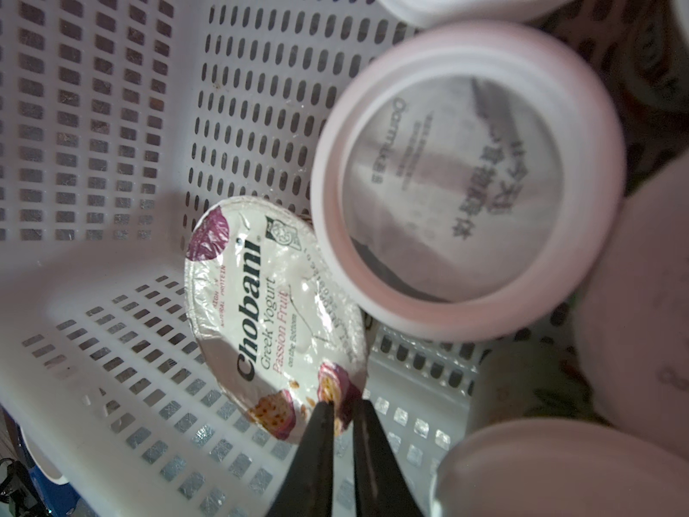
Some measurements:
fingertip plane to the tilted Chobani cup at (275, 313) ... 2.8 cm.
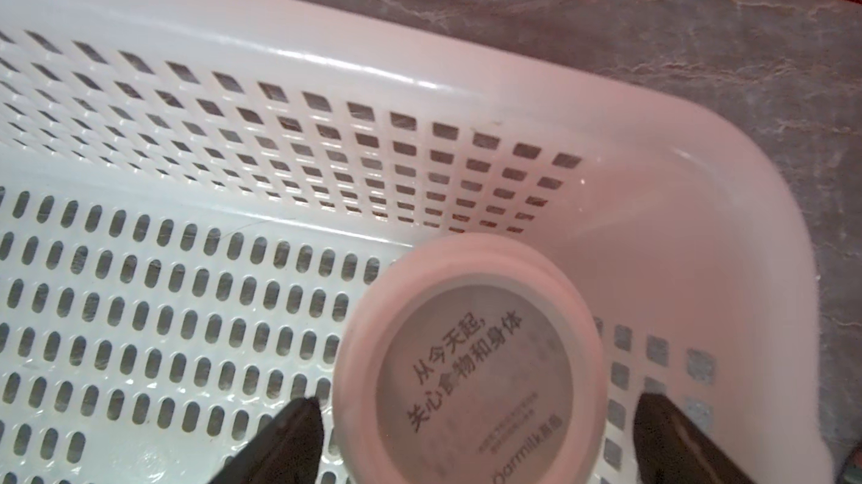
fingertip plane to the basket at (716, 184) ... 2.1 cm.
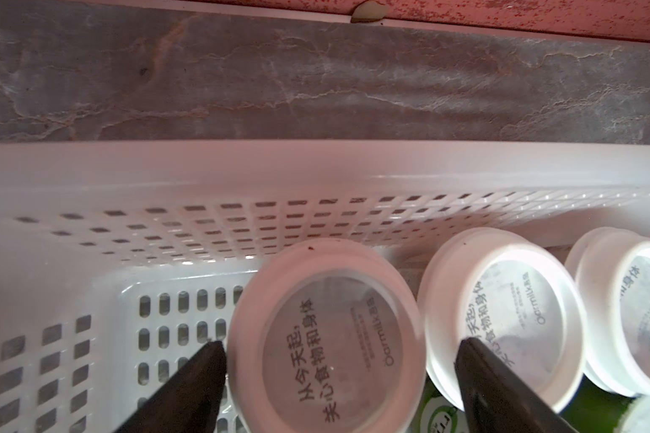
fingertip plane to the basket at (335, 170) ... 1.3 cm.
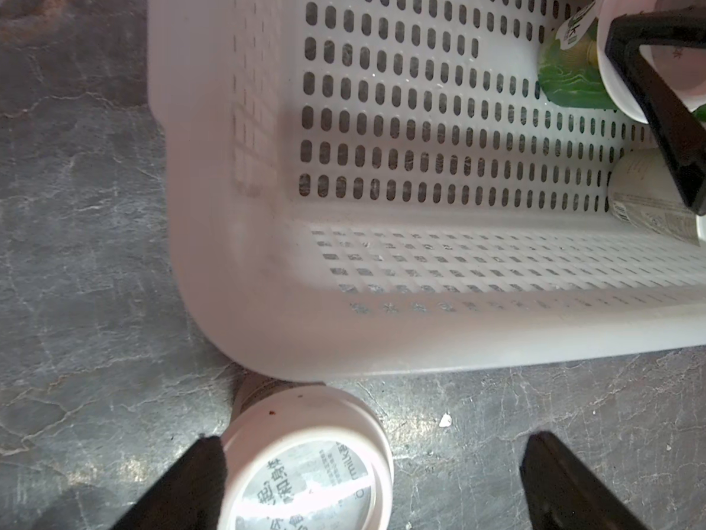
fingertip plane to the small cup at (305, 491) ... 3.0 cm.
